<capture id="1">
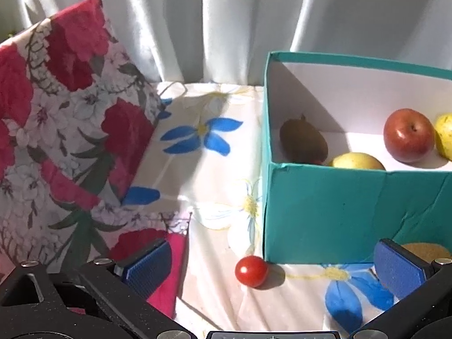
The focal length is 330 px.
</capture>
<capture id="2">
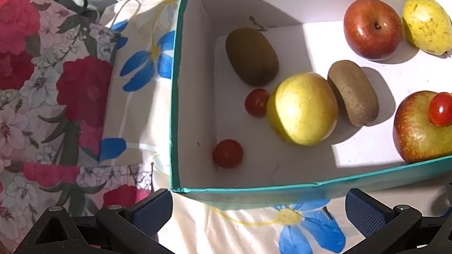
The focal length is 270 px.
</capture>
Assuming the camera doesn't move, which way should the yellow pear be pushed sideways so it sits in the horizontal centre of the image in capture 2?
left
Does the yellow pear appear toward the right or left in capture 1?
right
